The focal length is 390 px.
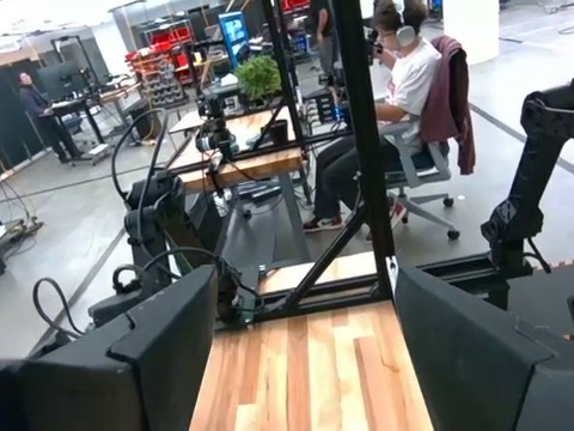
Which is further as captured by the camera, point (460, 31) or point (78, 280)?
point (460, 31)

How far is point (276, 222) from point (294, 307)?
6.337 feet

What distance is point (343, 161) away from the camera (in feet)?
7.499

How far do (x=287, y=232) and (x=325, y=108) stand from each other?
0.873 m

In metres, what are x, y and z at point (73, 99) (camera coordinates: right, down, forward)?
(-2.960, -1.599, 5.276)

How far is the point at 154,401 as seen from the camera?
0.213 feet

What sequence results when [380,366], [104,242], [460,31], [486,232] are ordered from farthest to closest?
[460,31]
[104,242]
[486,232]
[380,366]

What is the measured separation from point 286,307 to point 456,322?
807 millimetres

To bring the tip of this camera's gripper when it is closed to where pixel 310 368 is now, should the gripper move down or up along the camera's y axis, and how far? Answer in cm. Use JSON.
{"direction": "down", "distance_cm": 26.8}

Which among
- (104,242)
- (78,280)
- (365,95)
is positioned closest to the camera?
(365,95)

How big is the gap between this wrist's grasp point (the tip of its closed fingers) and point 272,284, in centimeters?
86.9

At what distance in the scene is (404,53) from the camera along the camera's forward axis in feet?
6.704

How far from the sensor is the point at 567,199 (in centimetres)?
253.6

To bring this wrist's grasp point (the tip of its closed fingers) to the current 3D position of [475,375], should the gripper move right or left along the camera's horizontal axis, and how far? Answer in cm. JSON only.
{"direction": "right", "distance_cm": 2.7}

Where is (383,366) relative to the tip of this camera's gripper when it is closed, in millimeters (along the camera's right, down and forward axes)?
(164, 251, 583)

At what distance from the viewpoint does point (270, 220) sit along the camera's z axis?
9.263 ft

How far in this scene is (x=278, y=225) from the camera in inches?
108.12

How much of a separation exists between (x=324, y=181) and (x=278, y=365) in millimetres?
1755

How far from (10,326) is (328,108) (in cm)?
268.5

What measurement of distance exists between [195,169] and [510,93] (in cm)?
379.3

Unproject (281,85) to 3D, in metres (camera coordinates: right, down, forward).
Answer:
(-0.026, -0.599, 1.791)

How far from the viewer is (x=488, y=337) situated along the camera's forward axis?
0.220ft

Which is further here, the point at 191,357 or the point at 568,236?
the point at 568,236

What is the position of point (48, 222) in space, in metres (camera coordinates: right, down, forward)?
(-2.675, 0.074, 4.251)

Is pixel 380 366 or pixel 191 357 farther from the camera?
pixel 380 366

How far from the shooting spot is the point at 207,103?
1.849m

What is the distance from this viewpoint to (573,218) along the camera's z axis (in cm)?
235.4
